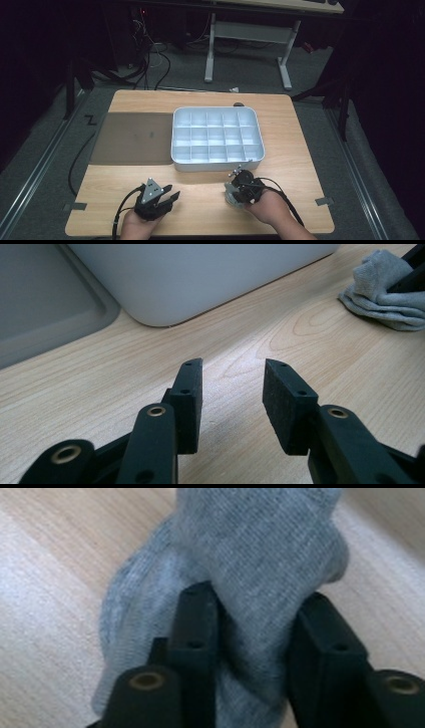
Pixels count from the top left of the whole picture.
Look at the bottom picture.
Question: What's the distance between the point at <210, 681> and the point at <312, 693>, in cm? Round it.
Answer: 2 cm

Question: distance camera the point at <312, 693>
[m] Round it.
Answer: 0.07 m

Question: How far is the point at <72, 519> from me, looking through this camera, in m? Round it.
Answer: 0.12 m

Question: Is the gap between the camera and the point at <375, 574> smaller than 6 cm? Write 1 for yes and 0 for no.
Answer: 0

